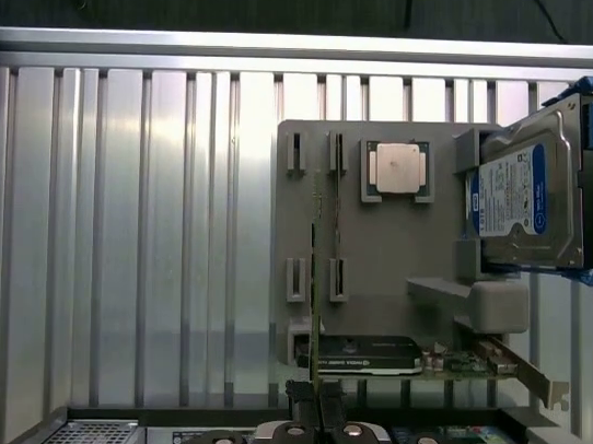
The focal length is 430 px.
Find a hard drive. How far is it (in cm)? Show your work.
Pixel: (541, 198)
Edges: (540, 111), (542, 267)
Span in the image = √((542 - 540)² + (267 - 111)²) = 156 px
True span ≈ 10.2 cm
Distance = focal length × true span / span in the image = 430 × 10.2 / 156 = 28.1 cm
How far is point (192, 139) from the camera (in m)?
0.390
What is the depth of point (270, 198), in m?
0.390
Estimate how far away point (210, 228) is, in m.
0.387
